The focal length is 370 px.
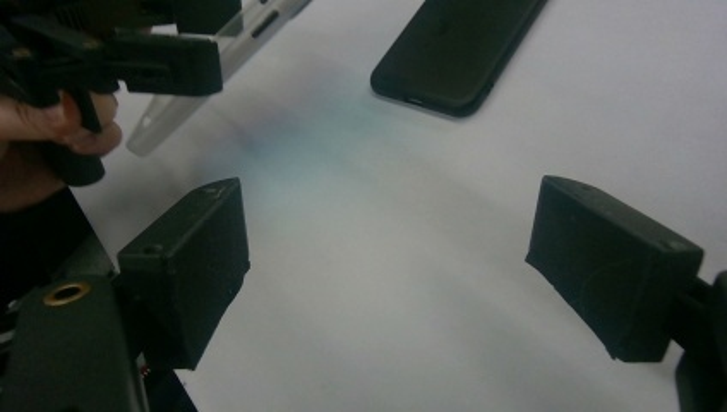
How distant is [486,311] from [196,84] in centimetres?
16.1

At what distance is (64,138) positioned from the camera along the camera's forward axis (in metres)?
0.196

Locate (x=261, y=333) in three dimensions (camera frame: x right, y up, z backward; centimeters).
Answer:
(-5.5, -7.0, -20.2)

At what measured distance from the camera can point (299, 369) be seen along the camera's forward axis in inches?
7.26

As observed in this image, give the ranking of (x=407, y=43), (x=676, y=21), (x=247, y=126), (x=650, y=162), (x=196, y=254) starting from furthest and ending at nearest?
(x=247, y=126), (x=407, y=43), (x=676, y=21), (x=650, y=162), (x=196, y=254)

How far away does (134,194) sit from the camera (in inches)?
11.92

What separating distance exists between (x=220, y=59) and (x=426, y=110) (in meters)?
0.119

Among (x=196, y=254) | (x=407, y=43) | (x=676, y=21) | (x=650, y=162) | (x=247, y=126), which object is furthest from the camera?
(x=247, y=126)

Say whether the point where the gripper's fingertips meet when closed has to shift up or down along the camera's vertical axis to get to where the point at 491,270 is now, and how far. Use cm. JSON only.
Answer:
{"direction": "down", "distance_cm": 2.3}

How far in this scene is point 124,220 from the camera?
29.3 centimetres

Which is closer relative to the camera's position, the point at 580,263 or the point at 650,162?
the point at 580,263

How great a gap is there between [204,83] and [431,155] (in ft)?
0.396

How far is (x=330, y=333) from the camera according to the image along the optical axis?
0.187m

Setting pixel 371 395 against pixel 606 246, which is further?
pixel 371 395

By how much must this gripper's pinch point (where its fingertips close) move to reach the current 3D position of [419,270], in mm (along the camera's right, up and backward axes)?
(19, -25, -71)

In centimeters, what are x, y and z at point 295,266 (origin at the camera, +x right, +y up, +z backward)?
(-3.8, -3.5, -21.3)

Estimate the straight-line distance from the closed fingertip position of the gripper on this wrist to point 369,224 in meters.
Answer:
0.094

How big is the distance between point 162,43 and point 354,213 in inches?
4.78

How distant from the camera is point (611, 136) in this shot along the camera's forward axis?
177 millimetres

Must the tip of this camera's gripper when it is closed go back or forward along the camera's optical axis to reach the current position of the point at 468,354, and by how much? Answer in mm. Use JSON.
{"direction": "forward", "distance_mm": 46}

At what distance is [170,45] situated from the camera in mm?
150

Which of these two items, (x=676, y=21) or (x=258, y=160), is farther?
(x=258, y=160)

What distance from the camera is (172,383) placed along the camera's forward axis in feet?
0.695

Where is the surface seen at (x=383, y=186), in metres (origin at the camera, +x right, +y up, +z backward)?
(0.012, 0.011, -0.214)

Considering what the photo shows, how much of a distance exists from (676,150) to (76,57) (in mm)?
255

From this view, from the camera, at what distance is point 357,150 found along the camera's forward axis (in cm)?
23.4

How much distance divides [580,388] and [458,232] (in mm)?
80
